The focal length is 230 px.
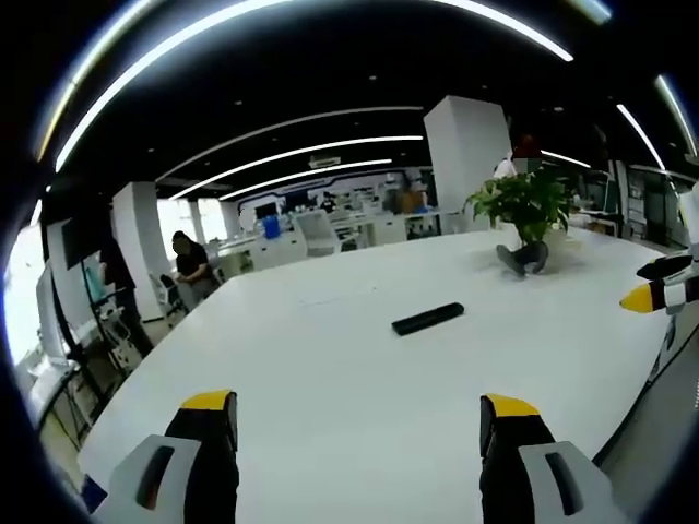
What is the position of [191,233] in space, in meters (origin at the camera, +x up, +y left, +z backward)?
(0.950, 3.429, -3.684)

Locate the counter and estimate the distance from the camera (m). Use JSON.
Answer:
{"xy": [328, 371], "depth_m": 0.336}

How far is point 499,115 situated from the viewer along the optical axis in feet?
7.341

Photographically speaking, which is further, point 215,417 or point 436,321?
point 436,321

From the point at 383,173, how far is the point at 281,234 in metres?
2.734

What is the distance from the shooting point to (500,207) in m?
0.596

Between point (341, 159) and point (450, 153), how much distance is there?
8.625 feet

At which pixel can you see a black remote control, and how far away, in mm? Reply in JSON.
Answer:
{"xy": [428, 318], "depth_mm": 417}

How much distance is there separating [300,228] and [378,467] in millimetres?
2230

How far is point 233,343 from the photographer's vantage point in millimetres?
452

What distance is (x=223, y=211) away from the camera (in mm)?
4349

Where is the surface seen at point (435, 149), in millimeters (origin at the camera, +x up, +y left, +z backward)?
(2057, -1161, -3077)

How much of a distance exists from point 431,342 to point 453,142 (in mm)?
3145

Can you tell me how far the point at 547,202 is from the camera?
0.472 m

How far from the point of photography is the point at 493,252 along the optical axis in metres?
0.761

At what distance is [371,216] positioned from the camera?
2.956 metres

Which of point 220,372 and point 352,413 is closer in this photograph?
point 352,413

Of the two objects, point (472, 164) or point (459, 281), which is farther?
point (472, 164)

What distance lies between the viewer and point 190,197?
3760 mm
